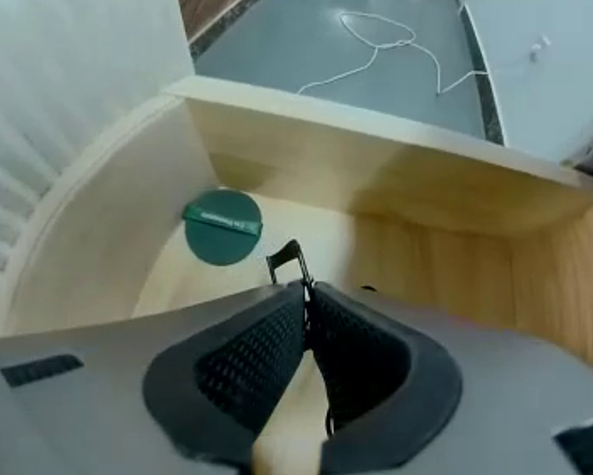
### What's the range from the camera to point x=258, y=74?
89.8 centimetres.

### Guess how far point x=541, y=192 is from the lens.
12.9 centimetres.

### Quick one: point x=80, y=81 or point x=465, y=64, which is farther out from the camera?
Point x=465, y=64.

### How far is it from point x=422, y=46 over to point x=381, y=10?
40.2 centimetres.

### How much farther off is point x=381, y=10 than point x=297, y=86?
23.0 centimetres.

### what depth is point x=422, y=46 at
107.6 centimetres.

### How far are point x=541, y=192 and point x=297, y=86 from each other?
98.7 centimetres.

